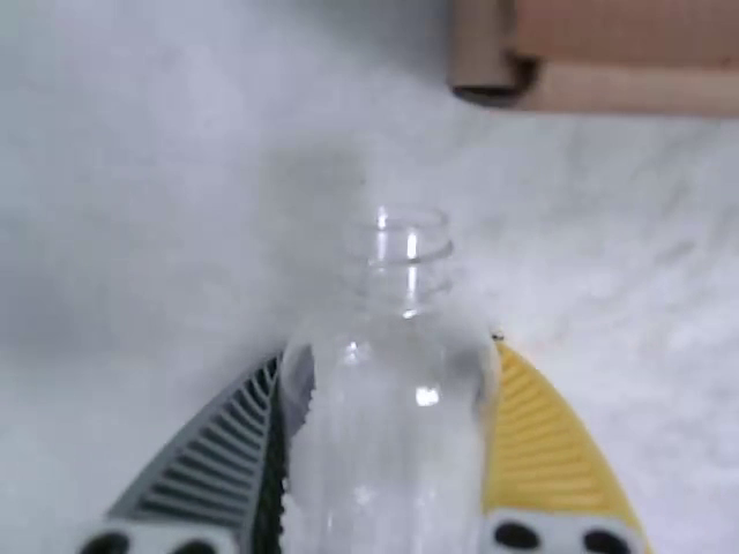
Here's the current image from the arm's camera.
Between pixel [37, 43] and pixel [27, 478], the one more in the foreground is pixel [37, 43].
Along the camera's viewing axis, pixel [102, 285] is 11.9 centimeters out.
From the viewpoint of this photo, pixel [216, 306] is 12.1 centimeters away.
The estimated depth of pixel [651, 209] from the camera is 11.2 centimeters.
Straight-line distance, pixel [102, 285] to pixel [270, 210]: 4.3 centimeters.
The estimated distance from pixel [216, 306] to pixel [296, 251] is 2.3 centimeters.
